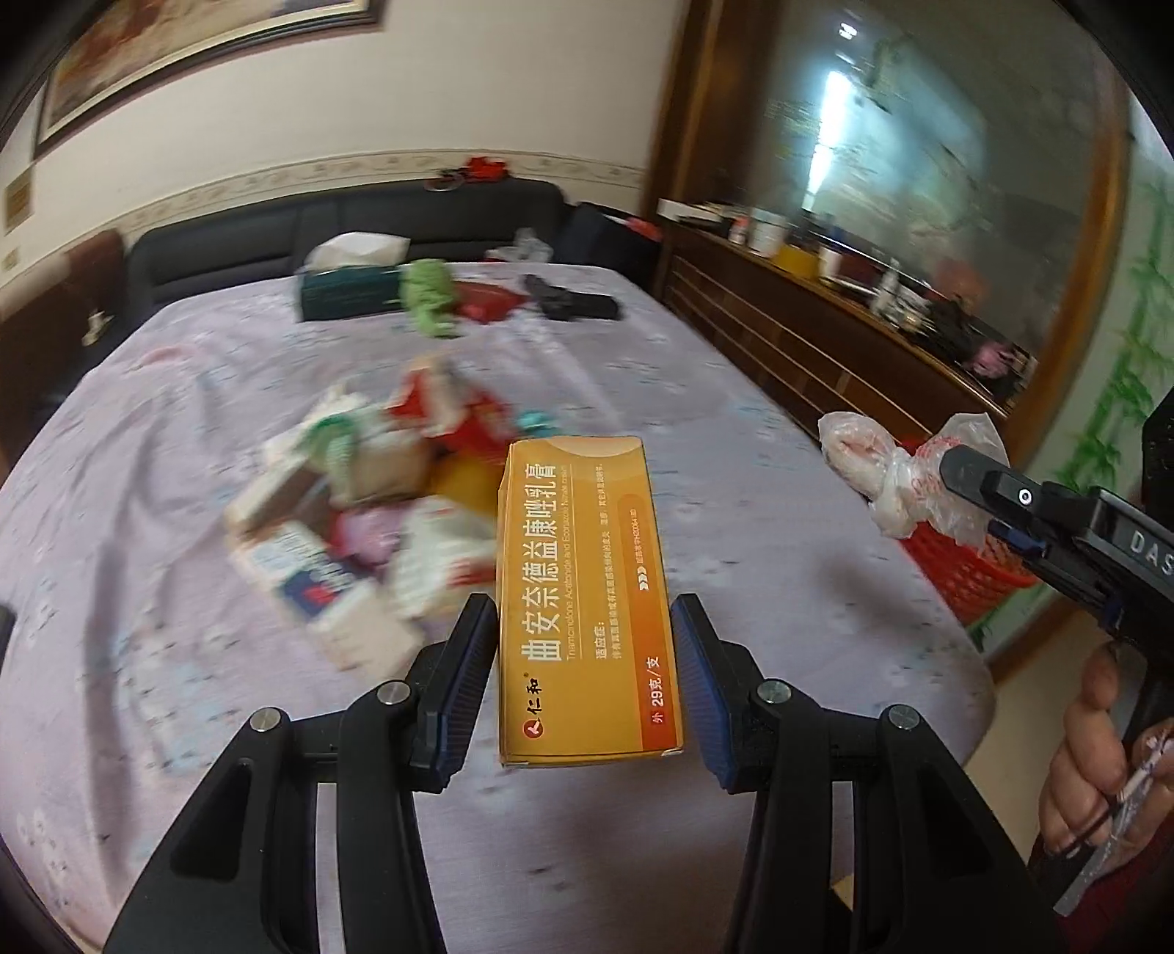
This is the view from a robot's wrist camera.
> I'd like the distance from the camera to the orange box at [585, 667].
10.6 centimeters.
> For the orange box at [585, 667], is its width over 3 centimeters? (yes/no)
Yes.
